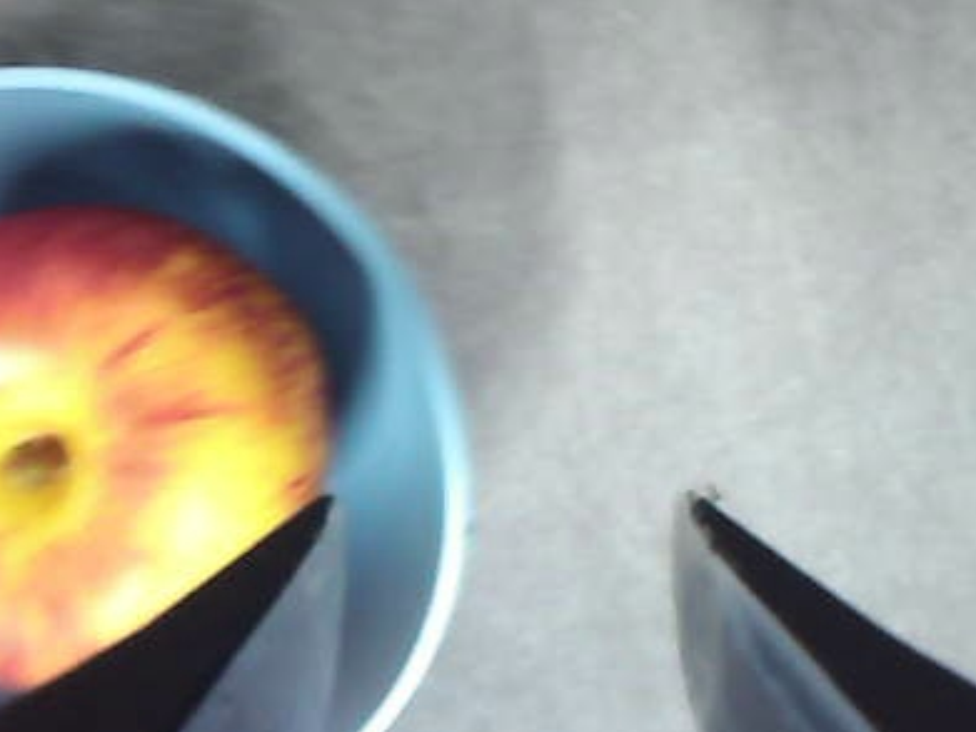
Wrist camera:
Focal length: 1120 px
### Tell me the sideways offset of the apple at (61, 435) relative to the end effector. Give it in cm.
6.7 to the left

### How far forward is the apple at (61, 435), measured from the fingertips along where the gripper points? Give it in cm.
3.2

